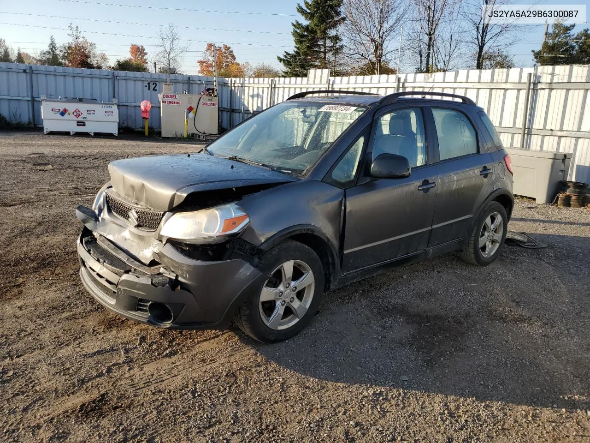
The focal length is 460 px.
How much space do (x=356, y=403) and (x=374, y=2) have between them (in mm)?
35693

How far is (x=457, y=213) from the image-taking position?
4.74m

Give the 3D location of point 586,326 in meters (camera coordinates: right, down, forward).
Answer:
(2.51, 0.91, 4.00)

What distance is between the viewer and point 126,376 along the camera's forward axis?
2967 mm

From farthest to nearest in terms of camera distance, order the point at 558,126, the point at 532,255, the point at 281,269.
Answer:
1. the point at 558,126
2. the point at 532,255
3. the point at 281,269

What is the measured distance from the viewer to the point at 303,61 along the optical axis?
42250mm

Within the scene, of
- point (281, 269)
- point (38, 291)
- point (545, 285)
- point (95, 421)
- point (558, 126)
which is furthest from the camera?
point (558, 126)

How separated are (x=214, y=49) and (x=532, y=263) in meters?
24.5

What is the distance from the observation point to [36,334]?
3.37 m

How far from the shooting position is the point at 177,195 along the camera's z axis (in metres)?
2.98

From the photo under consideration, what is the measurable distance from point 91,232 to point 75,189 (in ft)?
17.4

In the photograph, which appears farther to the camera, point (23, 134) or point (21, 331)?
point (23, 134)

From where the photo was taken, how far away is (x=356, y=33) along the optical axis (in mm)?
35031

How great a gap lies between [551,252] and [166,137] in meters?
17.2

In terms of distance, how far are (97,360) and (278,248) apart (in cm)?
142

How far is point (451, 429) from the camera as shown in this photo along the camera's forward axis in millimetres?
2674

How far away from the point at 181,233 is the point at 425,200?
7.77ft

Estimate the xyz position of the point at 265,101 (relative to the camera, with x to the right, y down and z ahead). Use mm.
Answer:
(-1215, -4984, 19234)

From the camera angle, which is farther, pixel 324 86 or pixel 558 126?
pixel 324 86

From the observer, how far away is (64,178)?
9477 mm

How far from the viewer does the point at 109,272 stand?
3197 millimetres

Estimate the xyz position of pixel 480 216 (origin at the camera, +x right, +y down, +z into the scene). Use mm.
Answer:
(2029, -58, 5055)

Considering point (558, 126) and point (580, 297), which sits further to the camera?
point (558, 126)
